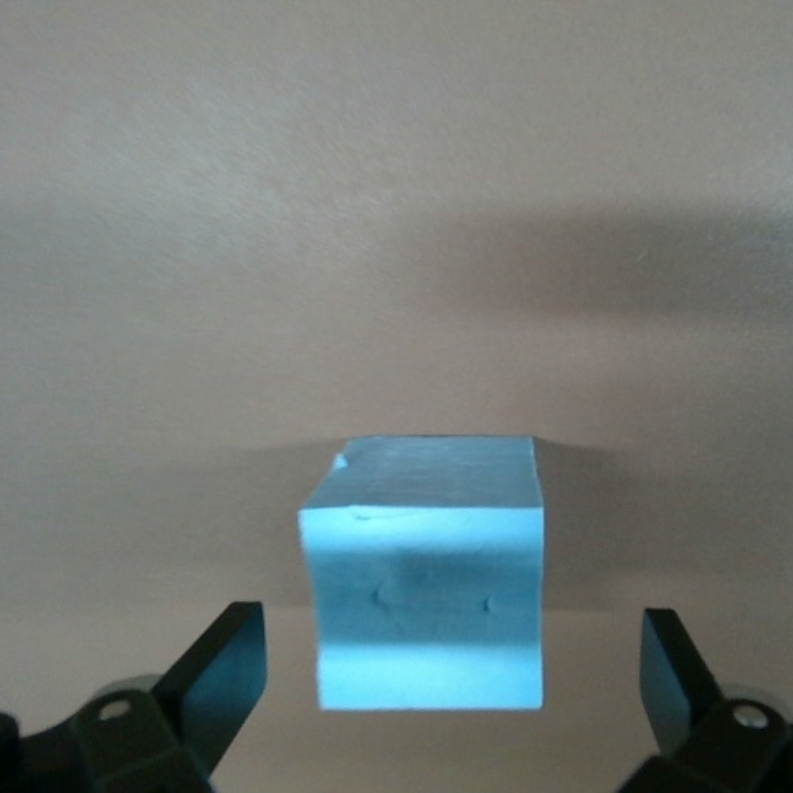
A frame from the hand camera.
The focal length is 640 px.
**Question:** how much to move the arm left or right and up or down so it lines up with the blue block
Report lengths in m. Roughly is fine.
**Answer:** Left by 0.01 meters; up by 0.03 meters

